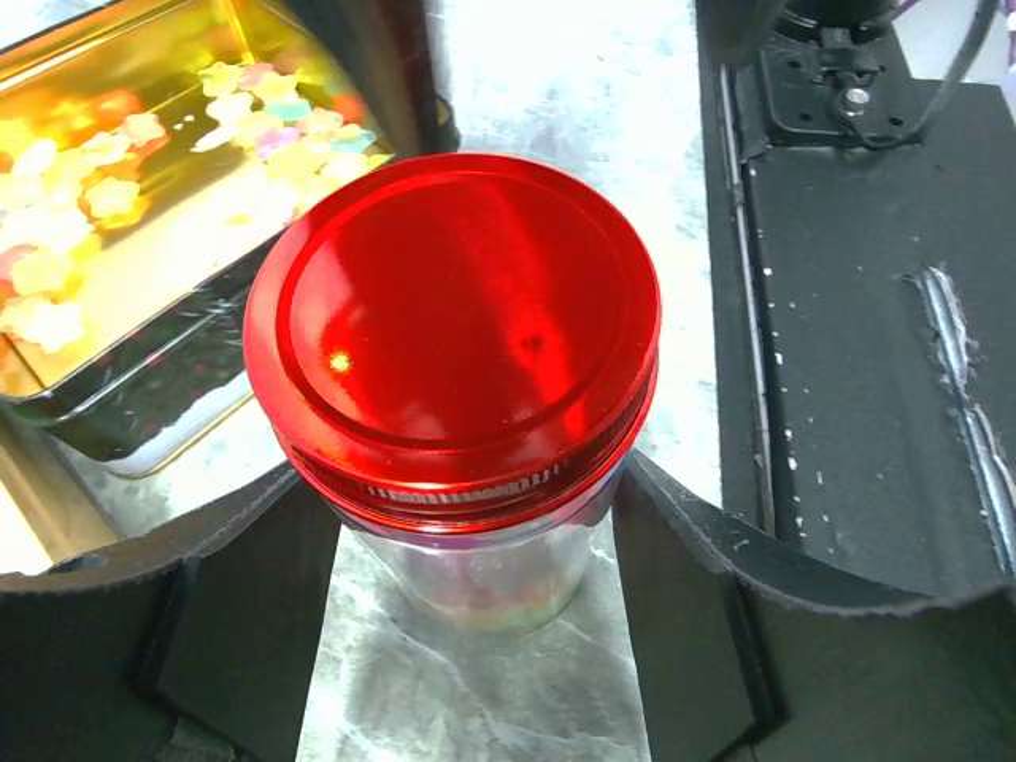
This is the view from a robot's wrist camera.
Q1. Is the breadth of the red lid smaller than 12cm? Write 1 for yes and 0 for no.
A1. 1

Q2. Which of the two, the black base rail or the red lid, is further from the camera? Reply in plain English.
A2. the black base rail

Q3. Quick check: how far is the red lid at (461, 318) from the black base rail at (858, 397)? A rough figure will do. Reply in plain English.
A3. About 19cm, straight-line.

